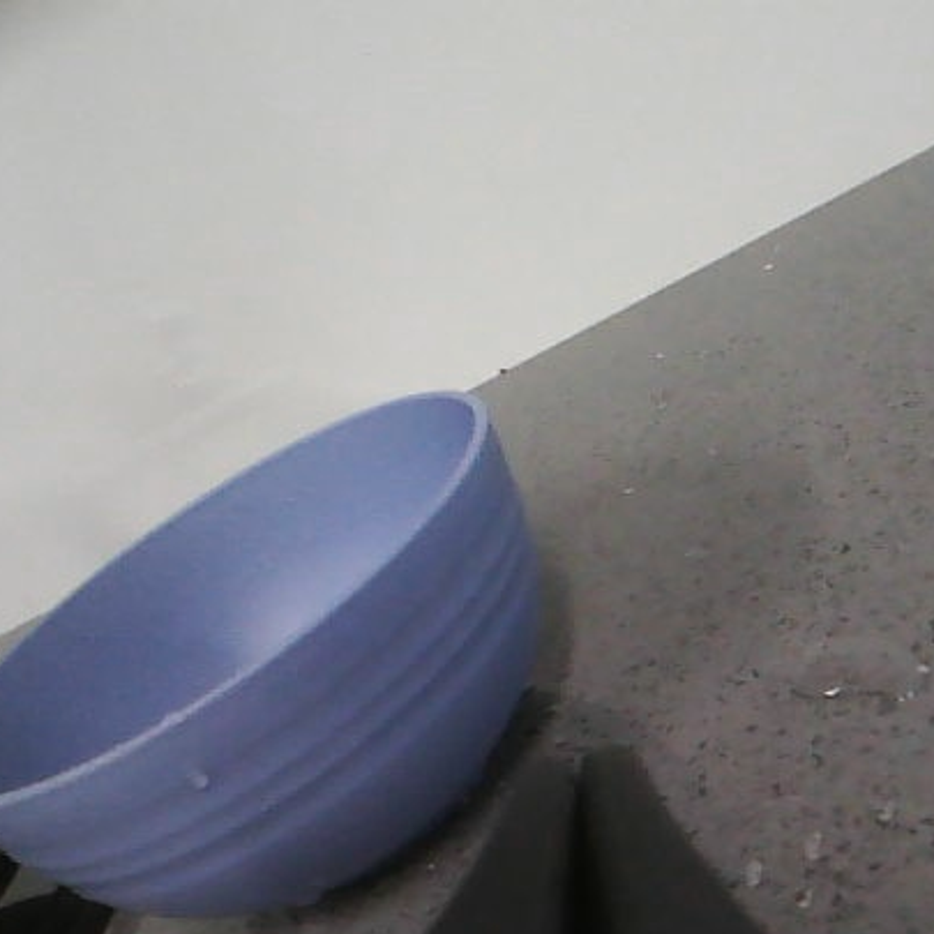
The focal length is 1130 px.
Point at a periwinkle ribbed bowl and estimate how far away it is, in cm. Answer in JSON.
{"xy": [240, 679], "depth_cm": 19.7}
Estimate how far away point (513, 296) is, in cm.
56.7
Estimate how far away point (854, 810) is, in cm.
20.3
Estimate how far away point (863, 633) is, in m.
0.245
